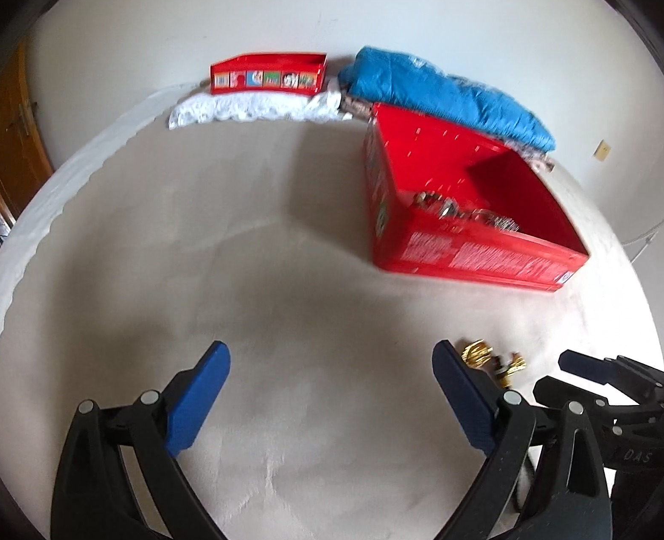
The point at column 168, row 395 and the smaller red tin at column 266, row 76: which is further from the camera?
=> smaller red tin at column 266, row 76
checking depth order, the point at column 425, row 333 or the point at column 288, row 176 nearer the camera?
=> point at column 425, row 333
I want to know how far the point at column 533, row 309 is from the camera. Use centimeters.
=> 20.8
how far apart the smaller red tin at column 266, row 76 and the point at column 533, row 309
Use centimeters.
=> 54.8
